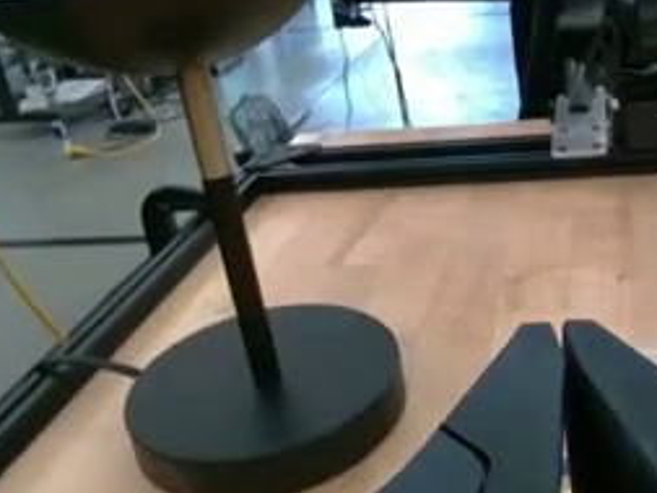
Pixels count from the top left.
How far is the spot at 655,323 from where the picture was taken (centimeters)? 50.4
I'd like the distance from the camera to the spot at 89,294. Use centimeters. 263.6
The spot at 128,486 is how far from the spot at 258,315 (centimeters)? 10.9
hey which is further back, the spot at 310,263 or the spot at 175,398 spot at 310,263
